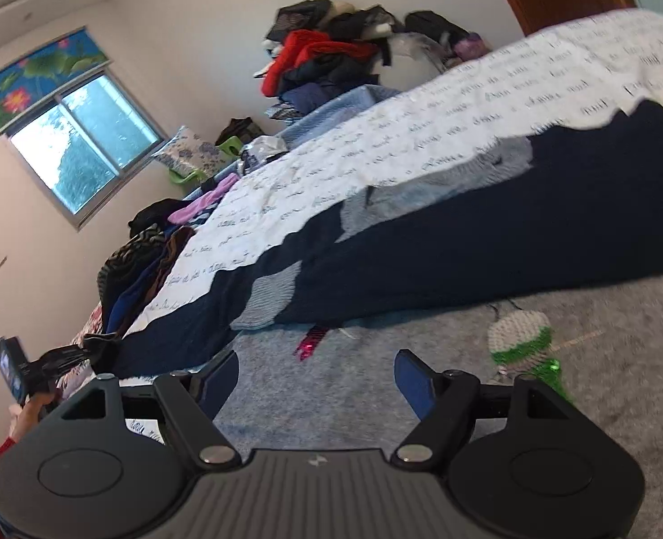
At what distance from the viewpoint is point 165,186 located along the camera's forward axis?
2.320 m

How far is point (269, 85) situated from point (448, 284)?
2036mm

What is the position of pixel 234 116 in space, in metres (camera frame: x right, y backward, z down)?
(-0.829, -2.643, -1.337)

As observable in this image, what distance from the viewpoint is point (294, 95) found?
1684mm

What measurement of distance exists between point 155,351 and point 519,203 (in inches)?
18.61

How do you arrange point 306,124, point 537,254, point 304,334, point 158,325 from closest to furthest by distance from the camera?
point 537,254
point 304,334
point 158,325
point 306,124

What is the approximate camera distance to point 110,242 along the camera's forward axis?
6.348 feet

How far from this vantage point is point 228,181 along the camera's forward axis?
1123mm

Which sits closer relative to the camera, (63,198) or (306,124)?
(306,124)

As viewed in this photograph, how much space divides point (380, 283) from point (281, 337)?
96 mm

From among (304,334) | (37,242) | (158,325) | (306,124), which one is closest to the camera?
(304,334)

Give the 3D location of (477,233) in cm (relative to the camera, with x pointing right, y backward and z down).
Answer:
(10.2, -21.8, -2.6)

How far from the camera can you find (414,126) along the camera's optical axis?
0.446 meters

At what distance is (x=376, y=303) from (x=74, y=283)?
2200 mm

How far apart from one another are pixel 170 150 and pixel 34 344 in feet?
5.359

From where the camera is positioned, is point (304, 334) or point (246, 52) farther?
point (246, 52)

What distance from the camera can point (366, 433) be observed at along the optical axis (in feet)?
0.549

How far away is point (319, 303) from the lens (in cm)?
27.2

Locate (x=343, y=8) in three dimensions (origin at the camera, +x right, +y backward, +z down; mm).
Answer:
(97, -1684, -1669)

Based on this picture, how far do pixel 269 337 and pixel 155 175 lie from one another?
8.161ft

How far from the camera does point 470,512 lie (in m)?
0.039

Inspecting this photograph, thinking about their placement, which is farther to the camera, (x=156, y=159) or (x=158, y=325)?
(x=156, y=159)

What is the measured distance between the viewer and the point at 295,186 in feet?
1.825
